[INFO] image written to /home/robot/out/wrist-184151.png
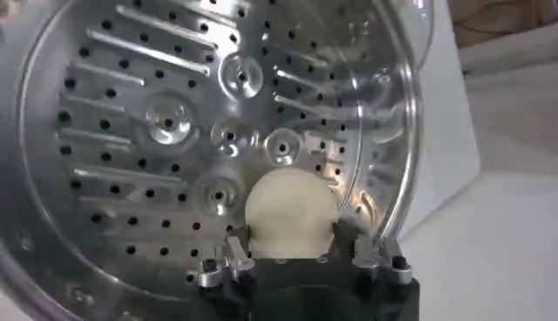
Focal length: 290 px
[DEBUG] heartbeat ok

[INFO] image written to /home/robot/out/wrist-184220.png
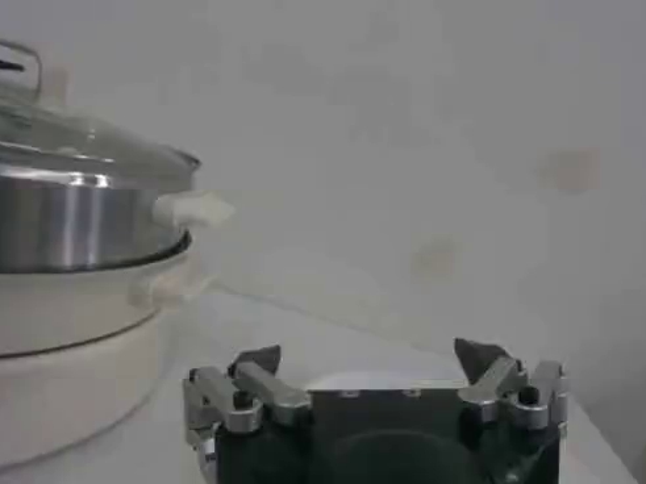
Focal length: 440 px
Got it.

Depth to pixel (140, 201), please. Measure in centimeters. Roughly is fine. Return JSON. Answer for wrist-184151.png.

{"estimate_cm": 23}

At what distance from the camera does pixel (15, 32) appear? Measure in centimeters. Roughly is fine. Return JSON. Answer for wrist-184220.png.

{"estimate_cm": 72}

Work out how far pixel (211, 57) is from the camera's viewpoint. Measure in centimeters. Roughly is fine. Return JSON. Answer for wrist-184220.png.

{"estimate_cm": 67}

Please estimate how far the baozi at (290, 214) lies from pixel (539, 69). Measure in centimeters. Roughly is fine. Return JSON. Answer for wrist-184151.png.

{"estimate_cm": 128}

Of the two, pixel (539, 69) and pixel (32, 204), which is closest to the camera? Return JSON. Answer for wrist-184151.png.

{"estimate": "pixel (32, 204)"}

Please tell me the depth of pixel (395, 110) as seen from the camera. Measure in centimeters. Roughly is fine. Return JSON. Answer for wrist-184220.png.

{"estimate_cm": 62}

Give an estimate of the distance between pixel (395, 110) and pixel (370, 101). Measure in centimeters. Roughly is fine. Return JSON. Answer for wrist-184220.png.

{"estimate_cm": 4}

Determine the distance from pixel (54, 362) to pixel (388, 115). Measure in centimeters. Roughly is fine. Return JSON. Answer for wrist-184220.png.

{"estimate_cm": 50}

